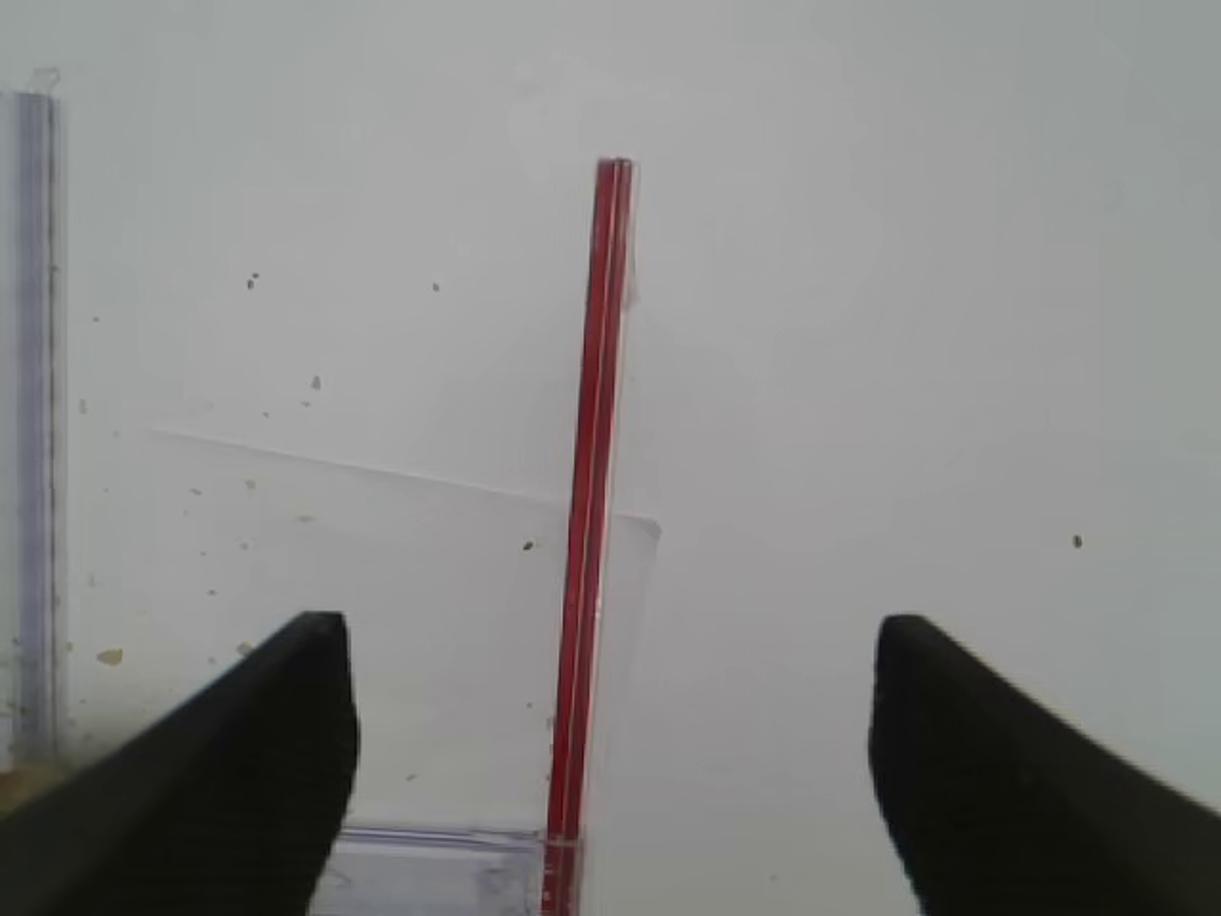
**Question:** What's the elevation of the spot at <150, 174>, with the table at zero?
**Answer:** 0.0 inches

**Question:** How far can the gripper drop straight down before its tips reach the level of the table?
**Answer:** 6.6 inches

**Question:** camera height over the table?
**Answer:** 11.0 inches

